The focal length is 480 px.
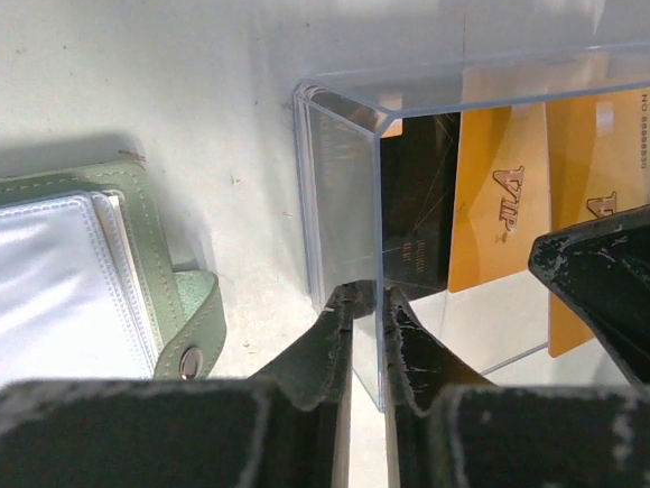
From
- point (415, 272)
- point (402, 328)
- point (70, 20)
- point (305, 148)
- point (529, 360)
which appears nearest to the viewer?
point (402, 328)

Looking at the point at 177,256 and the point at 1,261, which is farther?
the point at 177,256

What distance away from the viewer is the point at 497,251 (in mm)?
192

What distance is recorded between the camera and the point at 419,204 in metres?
0.17

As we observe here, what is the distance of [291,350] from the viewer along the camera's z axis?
97mm

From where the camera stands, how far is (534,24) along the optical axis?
18.2 centimetres

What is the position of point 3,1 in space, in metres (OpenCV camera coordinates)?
(-0.077, -0.059, 0.124)

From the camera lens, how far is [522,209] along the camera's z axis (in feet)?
0.61

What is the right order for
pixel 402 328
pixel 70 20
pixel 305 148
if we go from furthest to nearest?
pixel 305 148
pixel 70 20
pixel 402 328

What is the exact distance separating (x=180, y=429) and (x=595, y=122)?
0.626ft

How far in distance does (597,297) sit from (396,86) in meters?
0.09

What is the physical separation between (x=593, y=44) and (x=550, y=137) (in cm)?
5.9

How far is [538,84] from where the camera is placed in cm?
15.5

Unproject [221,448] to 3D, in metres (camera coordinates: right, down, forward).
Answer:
(-0.007, 0.014, 0.033)

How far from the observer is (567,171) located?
0.18m

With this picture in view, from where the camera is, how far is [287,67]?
155 millimetres

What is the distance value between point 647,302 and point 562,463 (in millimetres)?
98

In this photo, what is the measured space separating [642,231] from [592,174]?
9.3 centimetres

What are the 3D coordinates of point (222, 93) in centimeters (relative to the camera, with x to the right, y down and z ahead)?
(-3.1, -4.6, 15.1)

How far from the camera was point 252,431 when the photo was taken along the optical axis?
3.3 centimetres

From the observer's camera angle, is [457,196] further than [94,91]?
Yes

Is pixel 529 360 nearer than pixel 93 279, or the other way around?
pixel 93 279

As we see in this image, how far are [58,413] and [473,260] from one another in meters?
0.17
